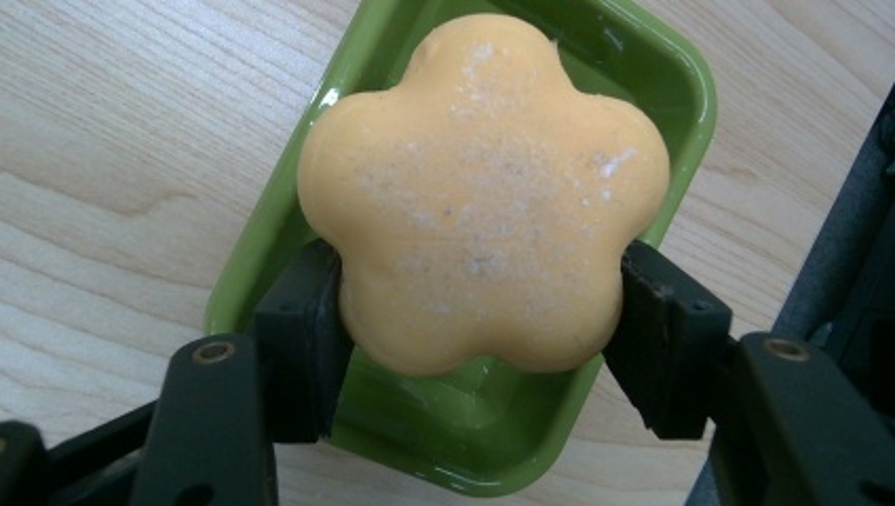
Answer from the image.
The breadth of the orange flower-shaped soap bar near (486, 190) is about 6.0 centimeters.
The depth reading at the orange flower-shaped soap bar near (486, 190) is 6.9 centimeters.
